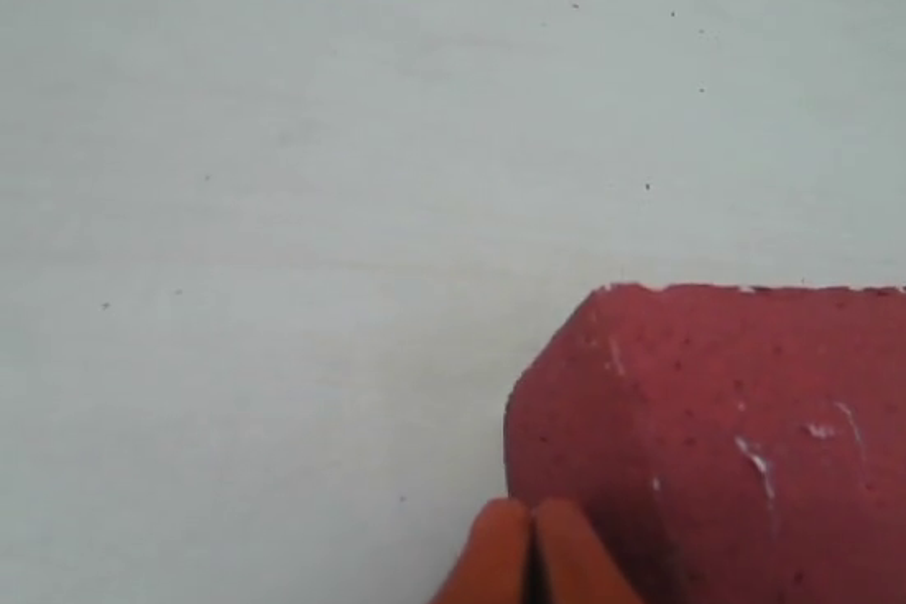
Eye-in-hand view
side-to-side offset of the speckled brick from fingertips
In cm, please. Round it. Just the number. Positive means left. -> -4
